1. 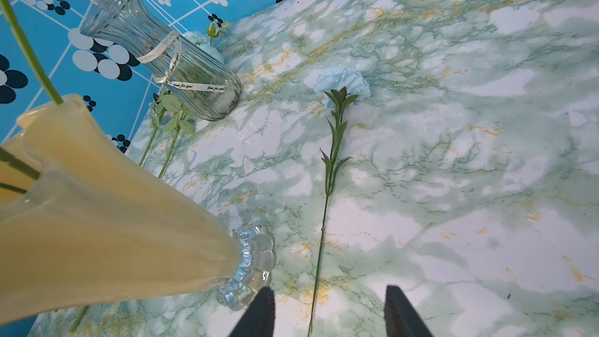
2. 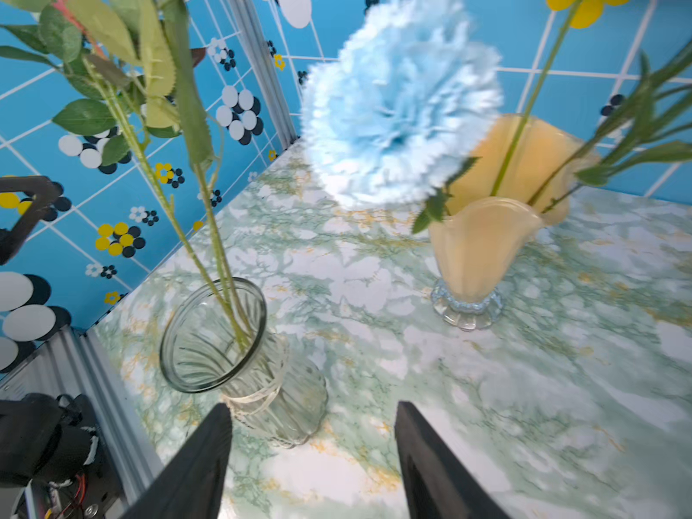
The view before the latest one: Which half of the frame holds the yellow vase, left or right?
left
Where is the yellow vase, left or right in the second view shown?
right
